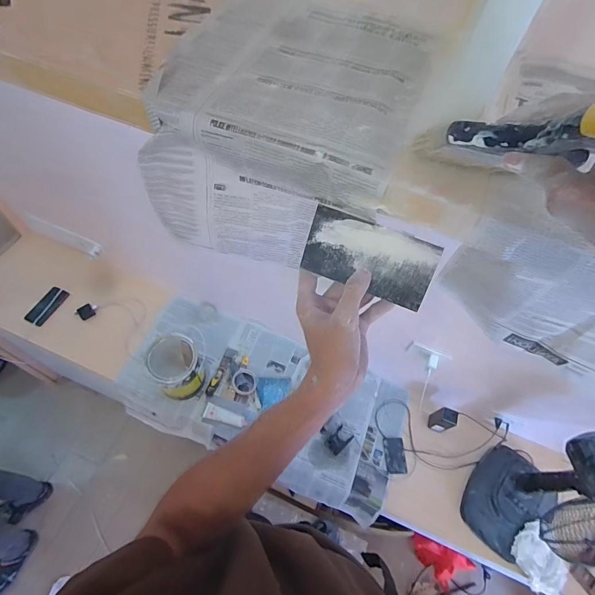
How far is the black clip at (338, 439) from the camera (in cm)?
121.8
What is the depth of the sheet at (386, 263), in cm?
37.4
